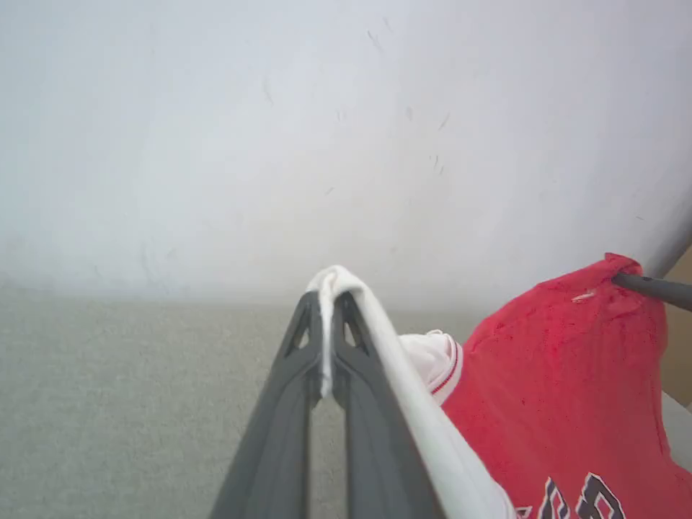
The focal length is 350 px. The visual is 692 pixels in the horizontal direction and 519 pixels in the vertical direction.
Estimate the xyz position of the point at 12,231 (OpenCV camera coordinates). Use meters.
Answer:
(-0.394, -0.033, 0.399)

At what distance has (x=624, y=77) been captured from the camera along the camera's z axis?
603 mm

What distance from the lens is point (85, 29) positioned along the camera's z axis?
0.320 m

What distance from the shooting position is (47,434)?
22.1 cm

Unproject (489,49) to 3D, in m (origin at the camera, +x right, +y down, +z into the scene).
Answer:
(0.197, -0.291, 0.483)

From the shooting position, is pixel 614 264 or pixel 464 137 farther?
pixel 464 137

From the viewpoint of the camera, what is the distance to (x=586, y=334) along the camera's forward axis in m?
0.314

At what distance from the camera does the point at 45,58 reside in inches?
12.63

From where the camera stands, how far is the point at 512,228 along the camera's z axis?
2.319 ft

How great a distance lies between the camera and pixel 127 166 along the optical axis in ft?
1.320

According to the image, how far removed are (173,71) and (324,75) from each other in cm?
16.9

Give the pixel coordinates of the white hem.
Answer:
[329,285]

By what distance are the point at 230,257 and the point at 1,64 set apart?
0.319 m

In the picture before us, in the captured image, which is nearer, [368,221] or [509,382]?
[509,382]

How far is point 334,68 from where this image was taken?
1.388 ft

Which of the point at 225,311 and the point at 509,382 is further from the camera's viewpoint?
the point at 225,311

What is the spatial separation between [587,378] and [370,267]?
37.1 cm

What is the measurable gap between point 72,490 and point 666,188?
1.150m

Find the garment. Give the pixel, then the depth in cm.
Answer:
(563, 404), 29.6 cm
